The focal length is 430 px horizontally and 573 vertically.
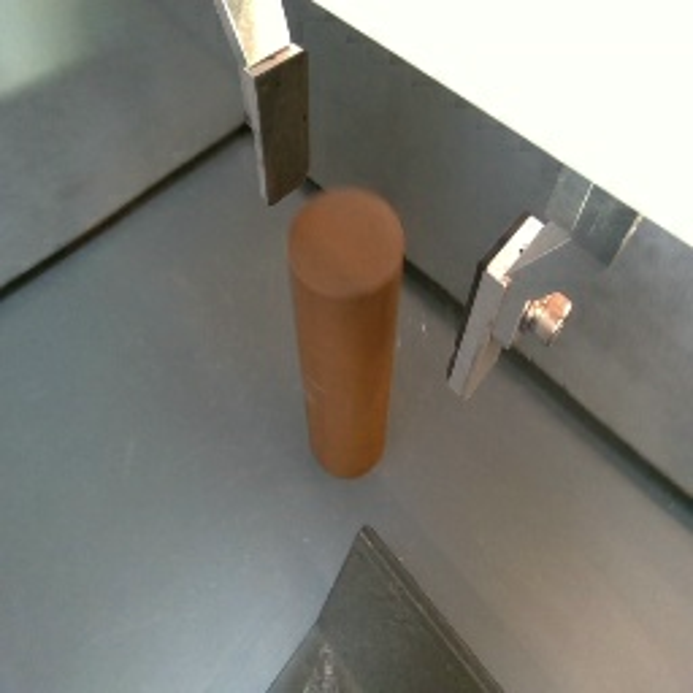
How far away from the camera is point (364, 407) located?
17.2cm

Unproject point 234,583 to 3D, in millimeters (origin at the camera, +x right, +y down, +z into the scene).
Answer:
(-46, 78, 188)

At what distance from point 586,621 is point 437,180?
185 mm

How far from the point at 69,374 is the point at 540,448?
10.28 inches

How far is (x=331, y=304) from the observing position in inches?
5.25

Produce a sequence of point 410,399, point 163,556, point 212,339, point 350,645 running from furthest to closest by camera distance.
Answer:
point 212,339
point 410,399
point 163,556
point 350,645

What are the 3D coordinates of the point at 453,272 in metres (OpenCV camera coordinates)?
(0.068, -0.034, 0.249)

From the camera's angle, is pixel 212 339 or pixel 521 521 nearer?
pixel 521 521

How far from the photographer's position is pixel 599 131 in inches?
2.64

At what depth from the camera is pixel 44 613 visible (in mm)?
184

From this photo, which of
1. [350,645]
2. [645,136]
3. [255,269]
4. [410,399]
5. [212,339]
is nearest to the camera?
[645,136]

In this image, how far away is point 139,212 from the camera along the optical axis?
0.31 meters

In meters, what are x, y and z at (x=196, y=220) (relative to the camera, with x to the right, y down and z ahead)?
(-0.102, -0.069, 0.302)

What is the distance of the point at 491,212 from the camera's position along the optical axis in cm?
23.8

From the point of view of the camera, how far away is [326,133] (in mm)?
299

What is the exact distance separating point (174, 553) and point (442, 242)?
0.628 feet

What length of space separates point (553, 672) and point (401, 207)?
199mm

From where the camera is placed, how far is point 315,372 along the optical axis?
0.16 meters

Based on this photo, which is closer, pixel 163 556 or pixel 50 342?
pixel 163 556

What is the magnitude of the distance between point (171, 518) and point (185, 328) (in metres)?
0.09

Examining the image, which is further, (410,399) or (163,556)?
(410,399)

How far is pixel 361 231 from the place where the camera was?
0.14 meters
